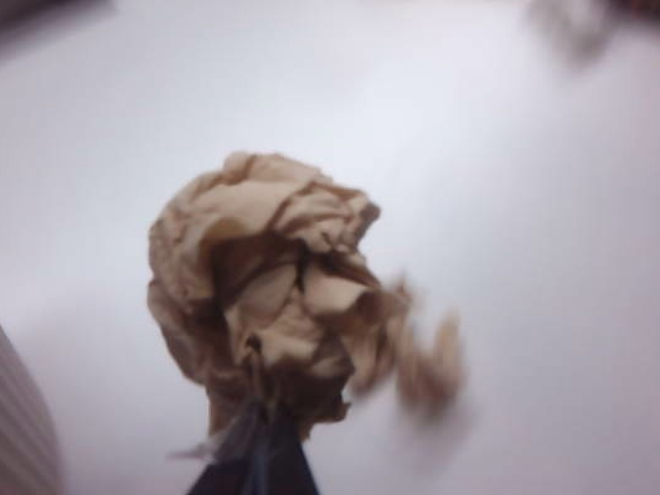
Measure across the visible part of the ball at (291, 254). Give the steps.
True size ≈ 5.2 cm
Edge pixels: (273, 153), (321, 422)
Size in the image = √((321 − 273)² + (422 − 153)²) = 273 px
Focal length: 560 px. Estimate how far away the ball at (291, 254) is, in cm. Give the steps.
Distance from the camera = focal length × true size ÷ size in the image = 560 × 5.2 ÷ 273 = 10.7 cm
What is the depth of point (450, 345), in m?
0.345
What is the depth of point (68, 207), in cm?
38.9
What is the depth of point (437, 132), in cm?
46.2
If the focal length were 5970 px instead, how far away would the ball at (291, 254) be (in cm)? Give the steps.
Distance from the camera = focal length × true size ÷ size in the image = 5970 × 5.2 ÷ 273 = 113.7 cm
